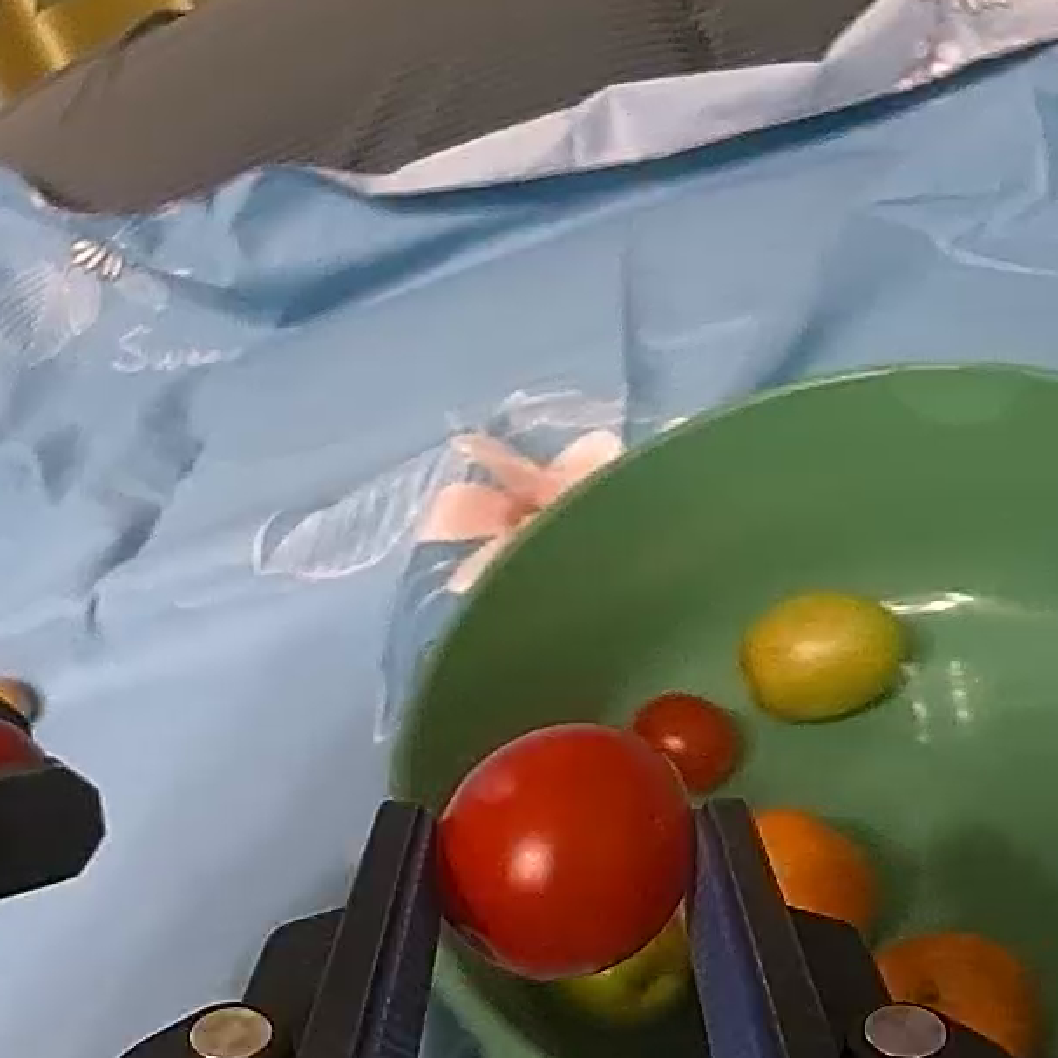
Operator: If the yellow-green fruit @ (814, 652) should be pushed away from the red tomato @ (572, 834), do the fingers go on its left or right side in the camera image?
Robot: left
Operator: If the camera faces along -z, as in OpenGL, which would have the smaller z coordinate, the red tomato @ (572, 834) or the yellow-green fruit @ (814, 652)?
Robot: the yellow-green fruit
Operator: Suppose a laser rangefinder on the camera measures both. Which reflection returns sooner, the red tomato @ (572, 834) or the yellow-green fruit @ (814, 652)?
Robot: the red tomato
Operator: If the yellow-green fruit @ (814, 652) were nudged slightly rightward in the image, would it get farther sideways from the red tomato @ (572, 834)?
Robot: yes
